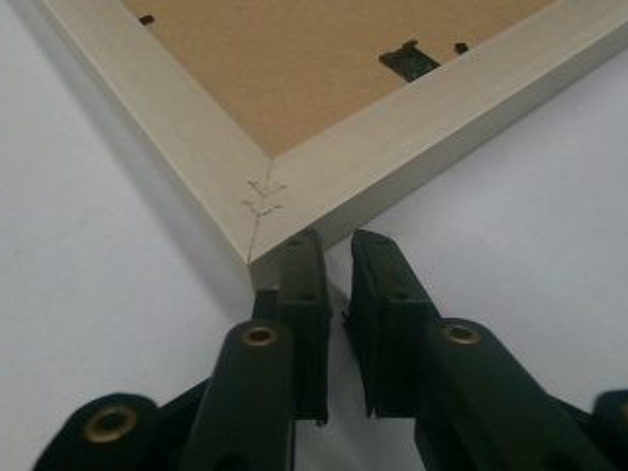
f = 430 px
- If I'm looking through this camera, how far away is the small metal clip near 413,61?
- 16.6 cm.
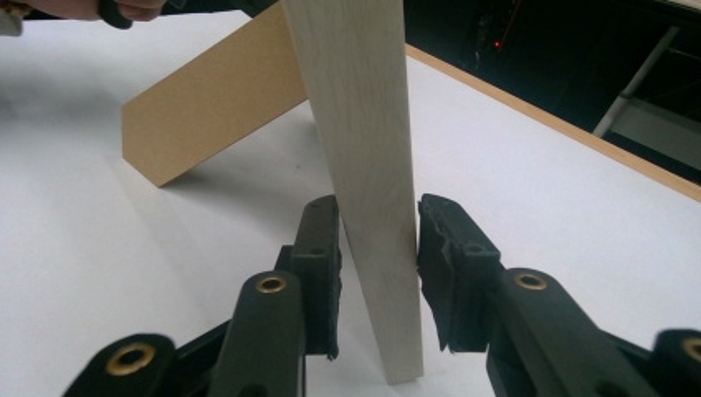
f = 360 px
- If I'm looking through this camera, how far away is the spot at 157,320?
- 18.1 cm.
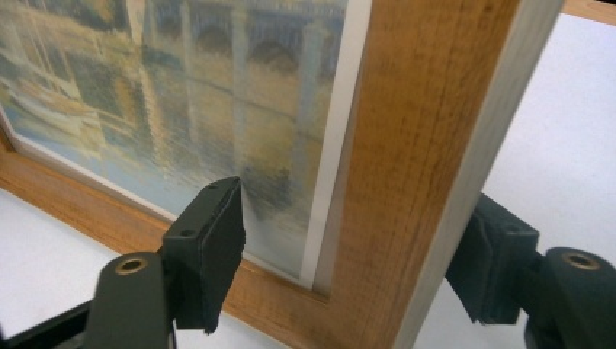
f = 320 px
- If I'm looking through this camera, how far away is the spot at 526,272?
- 6.4 cm.
